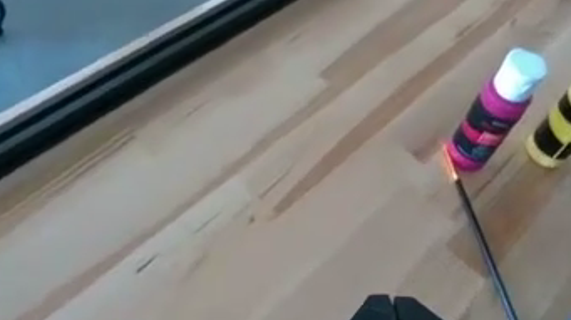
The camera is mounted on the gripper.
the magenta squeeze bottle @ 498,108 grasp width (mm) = 31
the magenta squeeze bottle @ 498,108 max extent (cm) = 10.0
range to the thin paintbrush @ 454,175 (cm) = 41.3
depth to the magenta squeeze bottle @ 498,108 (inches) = 14.3
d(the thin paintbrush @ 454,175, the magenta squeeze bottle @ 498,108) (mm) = 67
